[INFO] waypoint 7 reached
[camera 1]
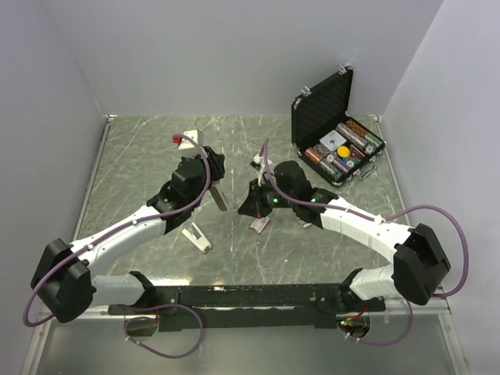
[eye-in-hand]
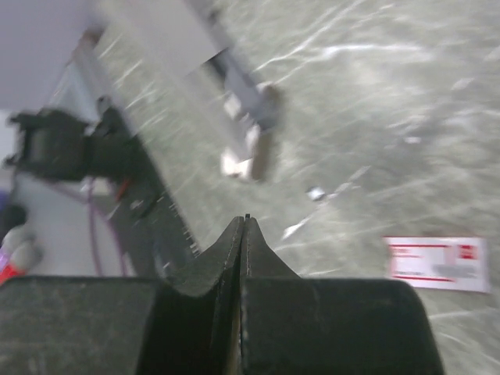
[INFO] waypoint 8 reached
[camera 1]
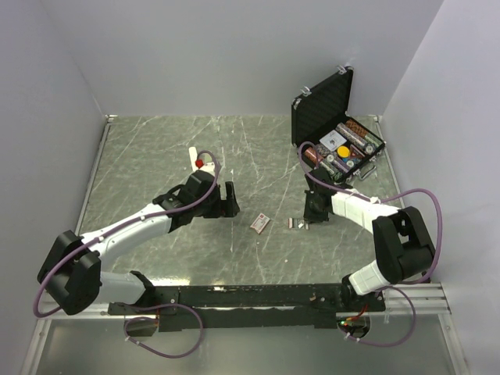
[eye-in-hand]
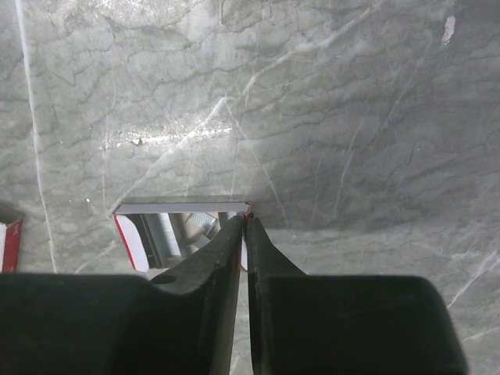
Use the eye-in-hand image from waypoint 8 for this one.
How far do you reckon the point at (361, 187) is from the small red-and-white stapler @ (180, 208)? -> Roughly 8.6 cm
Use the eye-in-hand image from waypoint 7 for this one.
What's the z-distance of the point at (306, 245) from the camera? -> Roughly 30.2 cm
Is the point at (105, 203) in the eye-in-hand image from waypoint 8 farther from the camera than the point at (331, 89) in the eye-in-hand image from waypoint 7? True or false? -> False
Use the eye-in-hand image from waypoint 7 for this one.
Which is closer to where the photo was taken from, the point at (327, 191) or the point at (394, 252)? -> The point at (394, 252)
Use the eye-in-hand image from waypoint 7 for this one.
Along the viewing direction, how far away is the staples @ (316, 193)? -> Roughly 30.1 cm
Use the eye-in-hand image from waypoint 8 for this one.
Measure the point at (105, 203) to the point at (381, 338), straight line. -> Roughly 15.8 cm
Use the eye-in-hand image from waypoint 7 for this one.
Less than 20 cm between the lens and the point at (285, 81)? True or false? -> False
